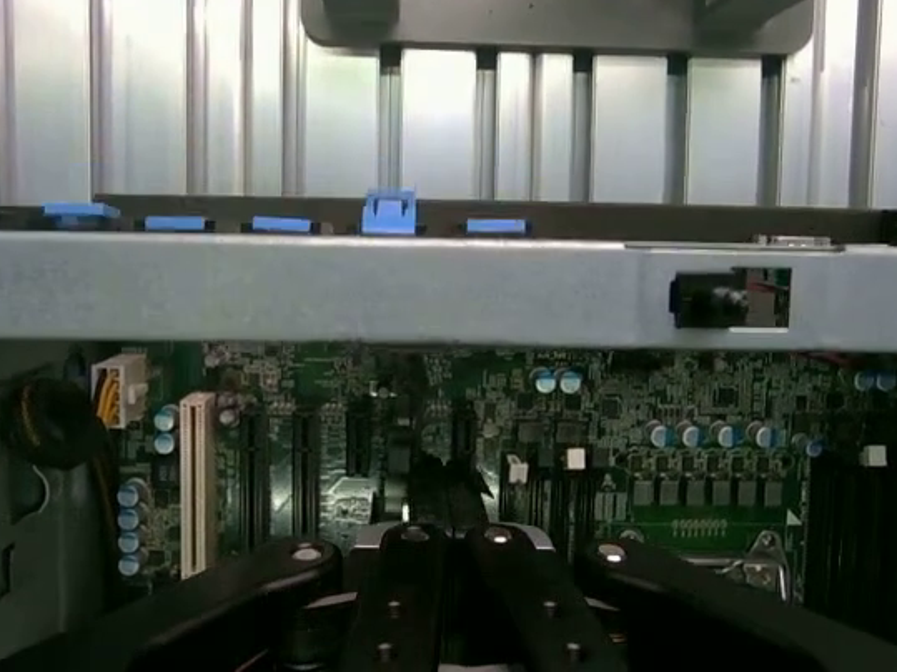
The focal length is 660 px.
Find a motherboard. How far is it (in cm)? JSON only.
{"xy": [678, 451], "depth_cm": 25.8}
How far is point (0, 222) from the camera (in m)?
0.12
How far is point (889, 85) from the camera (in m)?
0.27
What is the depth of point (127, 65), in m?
0.27
